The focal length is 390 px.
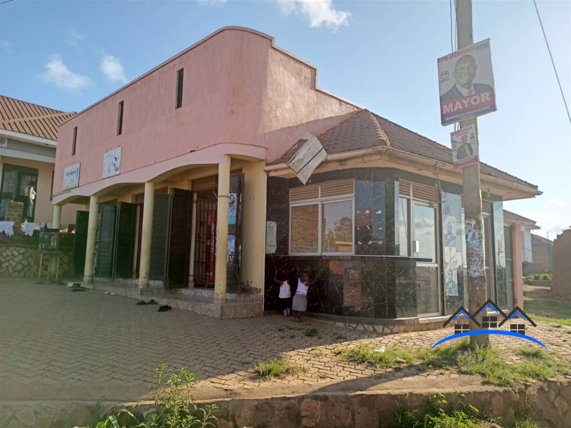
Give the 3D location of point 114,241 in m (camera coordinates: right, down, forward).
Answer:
(-5.37, 0.88, 12.28)

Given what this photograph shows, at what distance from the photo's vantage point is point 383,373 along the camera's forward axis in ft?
15.9

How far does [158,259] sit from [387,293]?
19.7ft

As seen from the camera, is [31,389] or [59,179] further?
[59,179]

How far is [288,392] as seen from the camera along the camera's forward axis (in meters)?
4.11

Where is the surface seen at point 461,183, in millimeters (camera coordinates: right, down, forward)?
(4278, -747, 9469)

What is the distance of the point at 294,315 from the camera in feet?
26.4

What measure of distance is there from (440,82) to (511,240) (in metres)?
7.17

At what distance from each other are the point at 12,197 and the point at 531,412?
19.4m

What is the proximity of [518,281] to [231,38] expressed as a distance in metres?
9.99

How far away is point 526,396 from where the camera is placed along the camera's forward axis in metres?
4.68

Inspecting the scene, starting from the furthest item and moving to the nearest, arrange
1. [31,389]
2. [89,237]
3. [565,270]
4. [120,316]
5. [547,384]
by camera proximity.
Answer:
[565,270] → [89,237] → [120,316] → [547,384] → [31,389]

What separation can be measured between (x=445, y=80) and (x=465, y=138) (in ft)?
3.34

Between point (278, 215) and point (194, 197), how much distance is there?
3042 mm

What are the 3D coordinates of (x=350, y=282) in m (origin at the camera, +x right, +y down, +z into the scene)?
(1.29, 1.34, 7.68)

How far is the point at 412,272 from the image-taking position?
7.73 metres

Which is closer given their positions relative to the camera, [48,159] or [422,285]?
[422,285]

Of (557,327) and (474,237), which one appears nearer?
(474,237)

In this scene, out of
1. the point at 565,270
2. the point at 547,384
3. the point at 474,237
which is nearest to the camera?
the point at 547,384

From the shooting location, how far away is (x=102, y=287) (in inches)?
468

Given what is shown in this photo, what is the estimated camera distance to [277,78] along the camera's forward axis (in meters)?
9.45

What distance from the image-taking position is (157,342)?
19.7ft

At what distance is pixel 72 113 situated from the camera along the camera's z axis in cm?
2092
